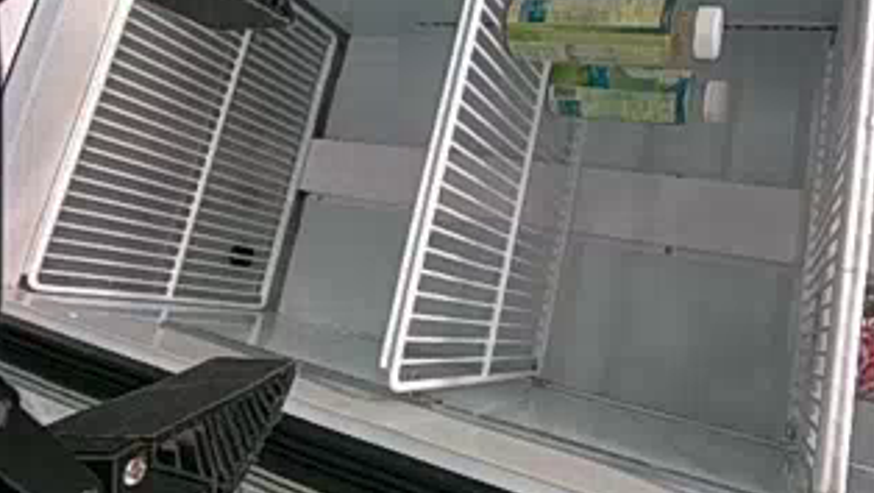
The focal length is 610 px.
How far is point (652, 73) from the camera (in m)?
0.596
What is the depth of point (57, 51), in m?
0.570
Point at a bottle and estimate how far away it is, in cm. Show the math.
Pixel: (585, 29)
Endpoints: (507, 26), (721, 35)
Span in the image = √((721 - 507)² + (35 - 26)²) = 214 px
Physical span ≈ 17.4 cm
Depth = focal length × physical span / span in the image = 610 × 17.4 / 214 = 49.6 cm
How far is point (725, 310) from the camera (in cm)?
69.3
